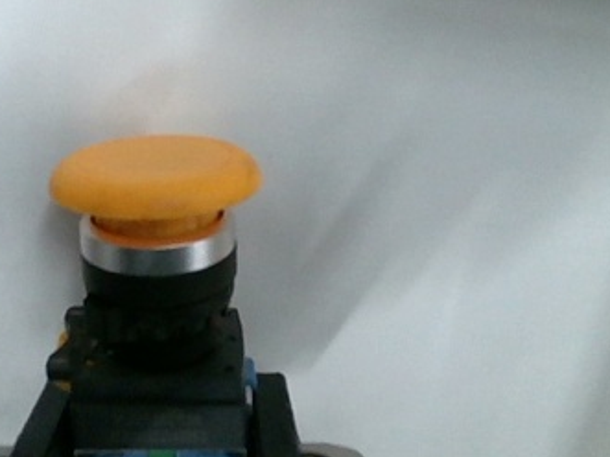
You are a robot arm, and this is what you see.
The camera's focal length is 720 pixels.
Q: At what distance from the camera does the point at [478, 177] appear?
A: The camera is separated from the point at [478, 177] by 0.170m.
Q: The point at [63, 339] is how far from the camera?
A: The camera's distance to the point at [63, 339] comes out to 0.145m.
Q: Which is at less depth: the point at [426, 190] or the point at [398, 428]?
A: Of the point at [426, 190] and the point at [398, 428], nearest the camera position is the point at [426, 190].
Q: I need the depth offset of the point at [539, 304] relative to the point at [185, 448], please.
A: How much farther the point at [539, 304] is than the point at [185, 448] from the camera: 0.053m.
Q: What is the true 3D distance from the point at [426, 190] to the point at [539, 304]?
A: The point at [426, 190] and the point at [539, 304] sit about 0.044m from each other.
Q: The point at [284, 273] — depth?
A: Seen from the camera, the point at [284, 273] lies at a depth of 0.171m.
